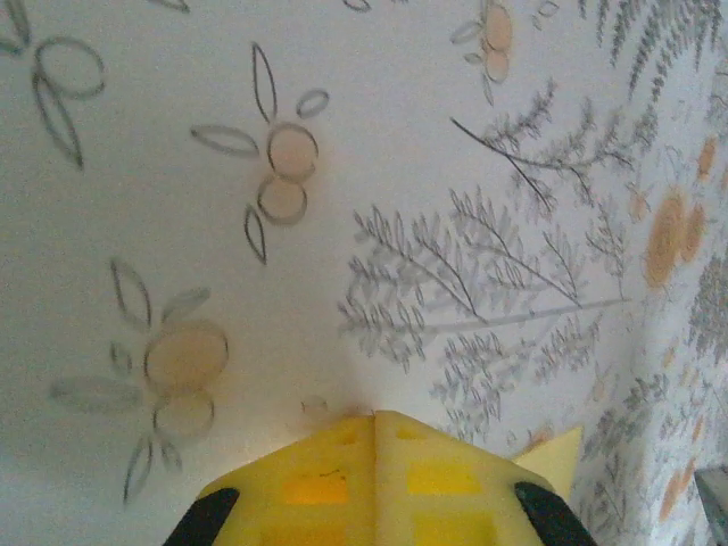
Q: Compute the depth difference, the surface at (396, 354) minus the surface at (319, 485).
A: approximately 28 mm
Q: How far is the surface at (242, 251) from where the picture was taken?
A: approximately 72 mm
Q: Which of the surface at (670, 21) and the surface at (314, 456) is at the front, depth-wise?
A: the surface at (314, 456)
Q: Please determine whether the surface at (522, 280) is closer to the camera than the surface at (422, 431).
A: no
Q: Tell me the distance between the surface at (670, 21) and the surface at (522, 280).
A: approximately 120 mm
